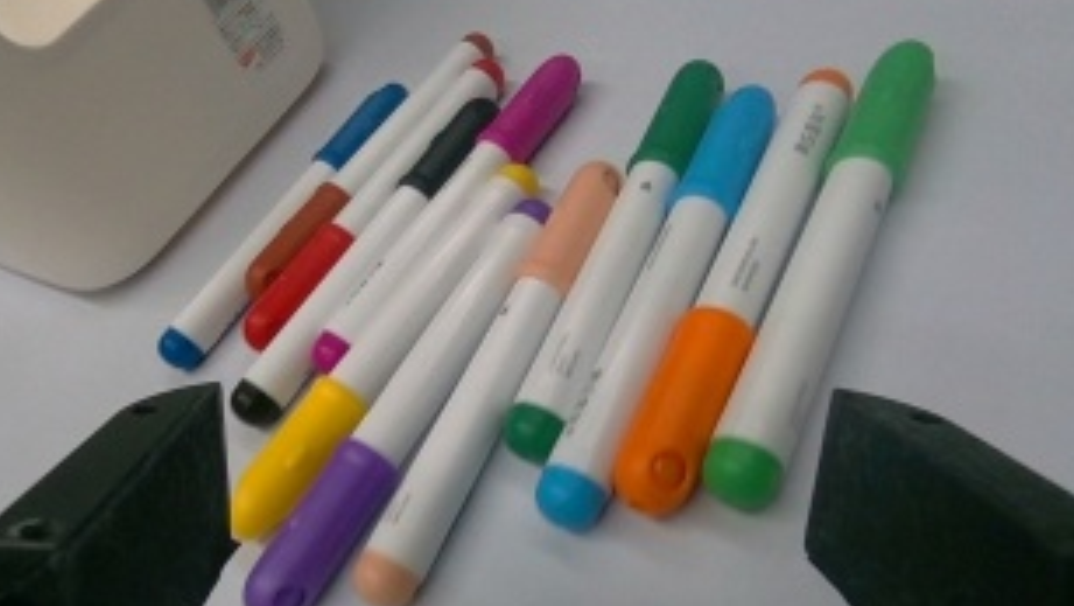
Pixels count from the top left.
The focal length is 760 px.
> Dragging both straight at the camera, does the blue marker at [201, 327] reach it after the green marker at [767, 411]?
Yes.
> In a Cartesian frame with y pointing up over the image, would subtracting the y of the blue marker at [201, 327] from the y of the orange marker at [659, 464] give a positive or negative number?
Negative.
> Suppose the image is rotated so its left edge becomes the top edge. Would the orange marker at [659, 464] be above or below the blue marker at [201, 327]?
Below.
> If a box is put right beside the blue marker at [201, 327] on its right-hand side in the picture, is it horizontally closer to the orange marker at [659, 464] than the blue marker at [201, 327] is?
Yes.
